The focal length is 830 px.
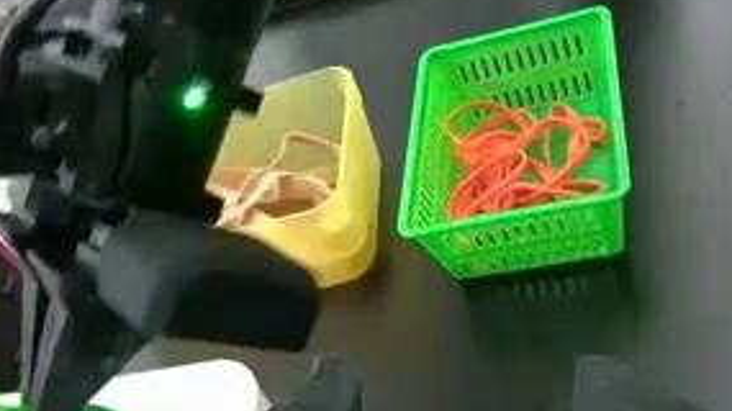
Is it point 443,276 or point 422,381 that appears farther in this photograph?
point 443,276

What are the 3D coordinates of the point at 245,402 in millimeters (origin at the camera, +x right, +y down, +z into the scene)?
(-50, 82, 346)

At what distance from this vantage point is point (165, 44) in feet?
0.904

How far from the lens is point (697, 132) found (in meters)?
0.457

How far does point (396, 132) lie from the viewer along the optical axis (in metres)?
0.564

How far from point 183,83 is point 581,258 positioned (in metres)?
0.233

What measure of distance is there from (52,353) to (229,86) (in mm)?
113

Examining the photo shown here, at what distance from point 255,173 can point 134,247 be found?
0.975 feet

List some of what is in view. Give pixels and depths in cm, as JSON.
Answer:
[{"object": "yellow basket", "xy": [314, 163], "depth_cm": 54.3}]

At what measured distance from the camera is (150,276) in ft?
0.744

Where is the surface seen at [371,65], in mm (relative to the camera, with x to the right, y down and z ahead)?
(4, -104, 631)

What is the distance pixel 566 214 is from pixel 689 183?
3.53 inches

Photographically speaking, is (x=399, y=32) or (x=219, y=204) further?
(x=399, y=32)

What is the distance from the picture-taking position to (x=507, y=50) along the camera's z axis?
49.9cm

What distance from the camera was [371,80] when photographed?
0.618 metres

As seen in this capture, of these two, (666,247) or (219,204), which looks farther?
(666,247)

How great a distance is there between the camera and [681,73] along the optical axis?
19.46 inches

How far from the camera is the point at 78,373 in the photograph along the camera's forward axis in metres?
0.300
